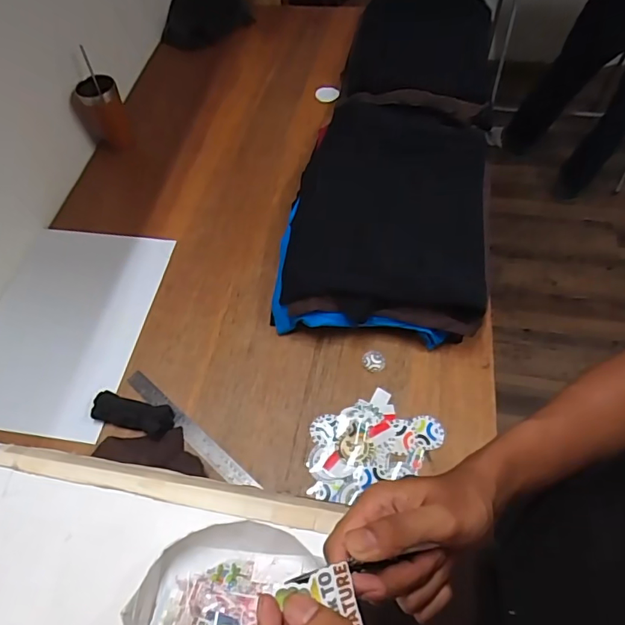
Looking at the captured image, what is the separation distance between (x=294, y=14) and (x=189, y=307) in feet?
3.321

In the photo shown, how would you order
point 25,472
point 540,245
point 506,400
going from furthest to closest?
point 540,245
point 506,400
point 25,472

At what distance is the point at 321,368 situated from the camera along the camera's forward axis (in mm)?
806

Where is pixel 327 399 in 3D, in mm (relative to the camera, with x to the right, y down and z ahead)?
(24, 142, 778)

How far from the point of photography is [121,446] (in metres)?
0.711

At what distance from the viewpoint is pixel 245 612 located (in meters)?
0.470

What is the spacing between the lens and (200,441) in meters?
0.743

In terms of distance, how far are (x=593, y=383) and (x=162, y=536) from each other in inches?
18.04

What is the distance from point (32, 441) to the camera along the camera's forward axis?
75.3 cm

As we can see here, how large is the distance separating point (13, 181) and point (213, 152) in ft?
1.324

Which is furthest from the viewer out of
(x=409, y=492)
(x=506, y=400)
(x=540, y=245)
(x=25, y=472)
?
(x=540, y=245)

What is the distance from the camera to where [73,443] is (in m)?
0.746

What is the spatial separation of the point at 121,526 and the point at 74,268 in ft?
1.989

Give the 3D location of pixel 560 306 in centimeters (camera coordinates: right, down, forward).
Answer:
(91.9, -2.1, 176.7)

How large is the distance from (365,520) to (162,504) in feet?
1.053

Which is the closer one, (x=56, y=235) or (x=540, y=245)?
(x=56, y=235)

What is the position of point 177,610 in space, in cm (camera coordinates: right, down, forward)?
(-13.4, 29.6, 47.4)

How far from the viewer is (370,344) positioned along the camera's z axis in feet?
2.693

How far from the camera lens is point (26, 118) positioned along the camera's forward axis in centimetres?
95.2

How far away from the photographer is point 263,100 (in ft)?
3.674

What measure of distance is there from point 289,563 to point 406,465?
0.271 meters

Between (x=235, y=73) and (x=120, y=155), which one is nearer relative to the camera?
(x=120, y=155)

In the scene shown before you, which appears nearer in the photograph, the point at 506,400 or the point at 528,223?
the point at 506,400
